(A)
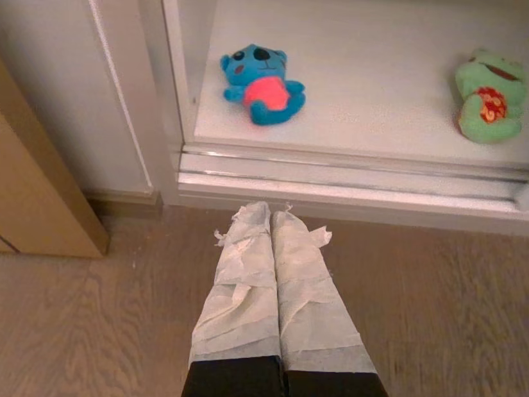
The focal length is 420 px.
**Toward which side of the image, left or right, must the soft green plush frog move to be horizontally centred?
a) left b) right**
a)

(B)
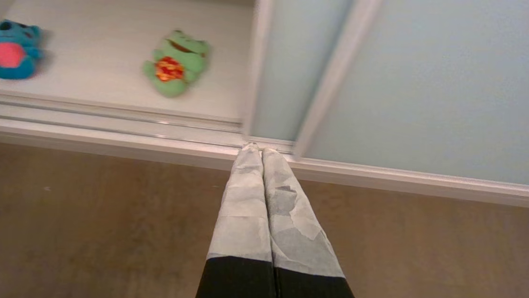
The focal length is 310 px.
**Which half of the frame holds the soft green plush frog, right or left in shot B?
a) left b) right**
a)

